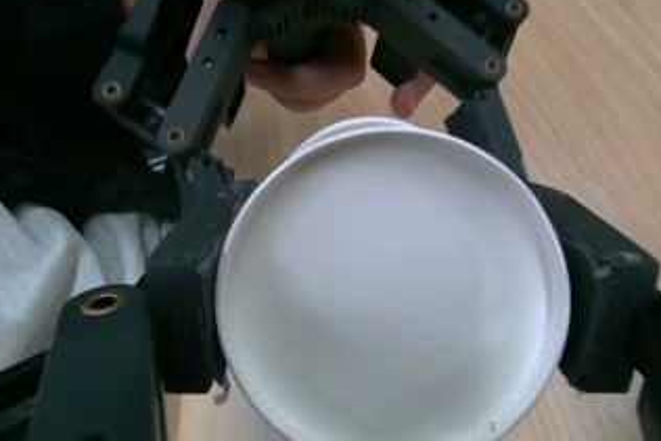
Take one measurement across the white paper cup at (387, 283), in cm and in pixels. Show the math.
Real size ≈ 5.7 cm
Edge pixels: (218, 283), (567, 283)
Size in pixels = 567 − 218 = 349 px
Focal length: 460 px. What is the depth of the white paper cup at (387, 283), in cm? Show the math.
Depth = focal length × real size / size in pixels = 460 × 5.7 / 349 = 7.5 cm
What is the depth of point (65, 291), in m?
0.27
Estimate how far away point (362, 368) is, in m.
0.07
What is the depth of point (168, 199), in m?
0.37
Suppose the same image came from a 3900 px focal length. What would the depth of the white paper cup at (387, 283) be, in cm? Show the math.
Depth = focal length × real size / size in pixels = 3900 × 5.7 / 349 = 63.7 cm
